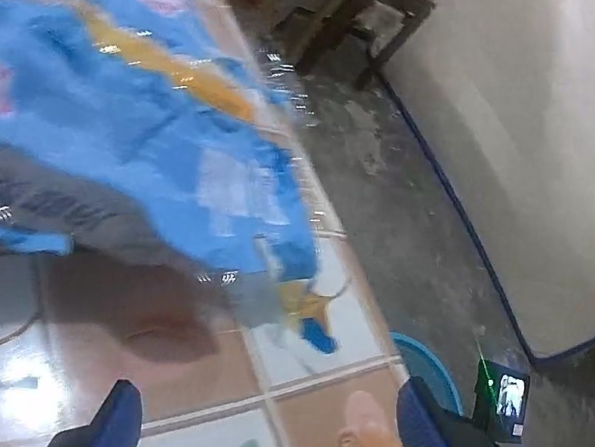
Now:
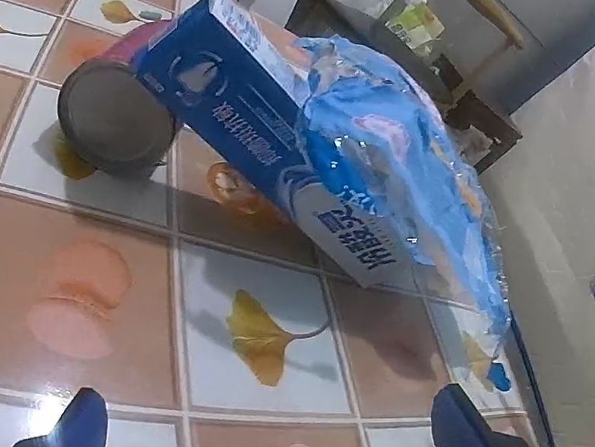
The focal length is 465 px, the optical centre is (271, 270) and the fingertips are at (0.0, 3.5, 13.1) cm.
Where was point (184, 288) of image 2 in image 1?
out of view
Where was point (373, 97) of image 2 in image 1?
out of view
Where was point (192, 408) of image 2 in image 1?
out of view
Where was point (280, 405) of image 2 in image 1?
out of view
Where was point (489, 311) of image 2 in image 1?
[263, 256]
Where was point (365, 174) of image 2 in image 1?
out of view
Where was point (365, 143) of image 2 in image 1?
out of view
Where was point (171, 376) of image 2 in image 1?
out of view
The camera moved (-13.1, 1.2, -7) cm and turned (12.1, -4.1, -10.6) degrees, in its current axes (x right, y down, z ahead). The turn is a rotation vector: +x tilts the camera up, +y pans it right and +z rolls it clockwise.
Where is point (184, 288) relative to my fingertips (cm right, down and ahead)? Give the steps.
In image 1: out of view, so can't triangulate
Depth ≈ 22.1 cm
Right of the camera = (x - centre x) * depth / focal length = (184 - 271) * 22.1 / 465 = -4.1 cm
Down from the camera = (y - centre y) * depth / focal length = (288 - 270) * 22.1 / 465 = 0.9 cm
From the fingertips = (right, down, depth) - fingertips = (-4.1, 0.9, 22.1) - (0.0, 3.5, 13.1) = (-4.1, -2.6, 9.0) cm
Between the fingers? no
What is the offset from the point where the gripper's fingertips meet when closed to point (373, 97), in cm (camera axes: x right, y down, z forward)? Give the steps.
In image 1: out of view, so can't triangulate
Depth ≈ 21.3 cm
Right of the camera ≈ 5.0 cm
Down from the camera ≈ -8.5 cm
From the fingertips = (right, down, depth) - fingertips = (5.0, -8.5, 21.3) - (0.0, 3.5, 13.1) = (5.0, -12.0, 8.2) cm
Between the fingers? no
